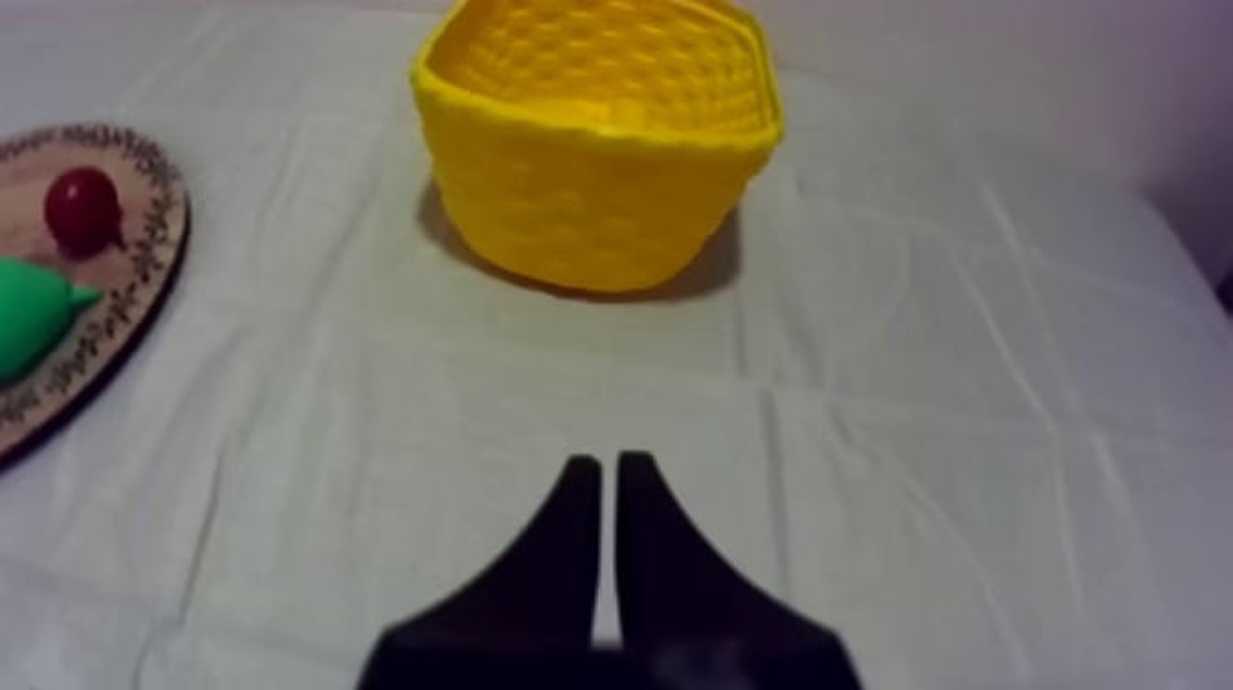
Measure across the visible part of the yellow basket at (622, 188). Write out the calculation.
Real size: about 16.0 cm
Edges: (428, 145), (773, 145)
Size in pixels = 773 - 428 = 345 px
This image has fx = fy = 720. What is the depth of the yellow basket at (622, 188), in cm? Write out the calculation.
Distance from the camera = focal length * real size / size in pixels = 720 * 16.0 / 345 = 33.4 cm
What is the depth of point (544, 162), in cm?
29.9
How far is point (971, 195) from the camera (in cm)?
54.5
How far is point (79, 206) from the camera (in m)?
0.30
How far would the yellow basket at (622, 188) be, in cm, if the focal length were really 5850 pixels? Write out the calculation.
Distance from the camera = focal length * real size / size in pixels = 5850 * 16.0 / 345 = 271.3 cm
